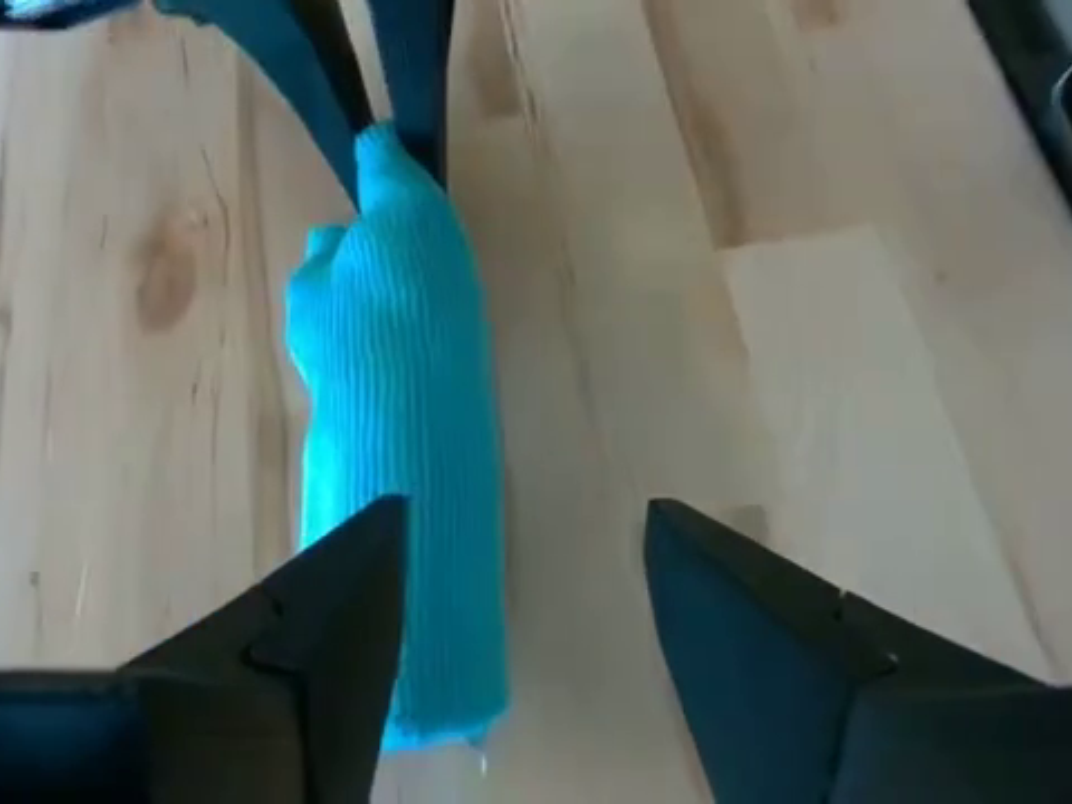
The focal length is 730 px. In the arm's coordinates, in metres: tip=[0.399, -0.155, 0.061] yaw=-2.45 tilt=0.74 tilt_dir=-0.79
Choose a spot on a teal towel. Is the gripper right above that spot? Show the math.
Teal towel: at (387, 327)
Spot straight below the gripper: (542, 595)
Error right in the picture ≈ -0.029 m
Error up in the picture ≈ 0.043 m
Picture right, in the arm's axes = (cos(yaw), sin(yaw)) = (cos(-2.45), sin(-2.45)) = (-0.770, -0.638)
Picture up, in the arm's axes = (-sin(yaw), cos(yaw)) = (0.638, -0.770)
Move = error right · picture right + error up · picture up = -0.029 · (-0.770, -0.638) + 0.043 · (0.638, -0.770) = (0.050, -0.015) m
Target = tip + move = (0.399, -0.155) + (0.050, -0.015) = (0.449, -0.170) m
Length of the move = √(0.050² + (-0.015)²) = 0.052 m
Lined up (within 0.02 m)? 0.052 ≥ 0.02, so no
